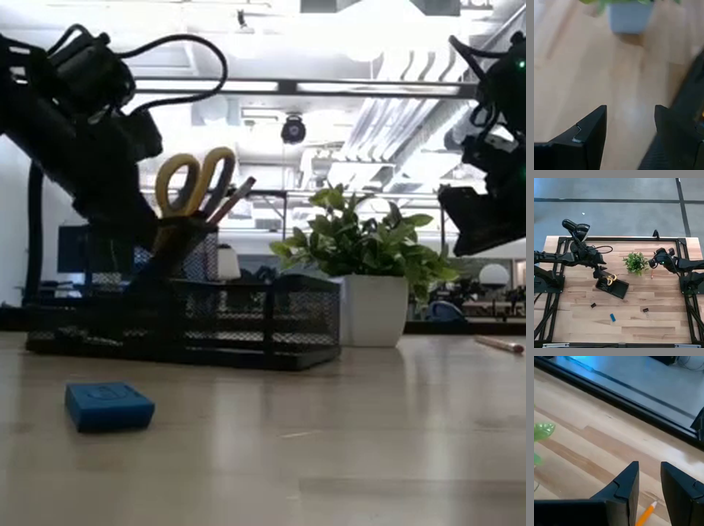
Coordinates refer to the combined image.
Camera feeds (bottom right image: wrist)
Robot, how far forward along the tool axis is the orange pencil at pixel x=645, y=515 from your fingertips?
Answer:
5.4 cm
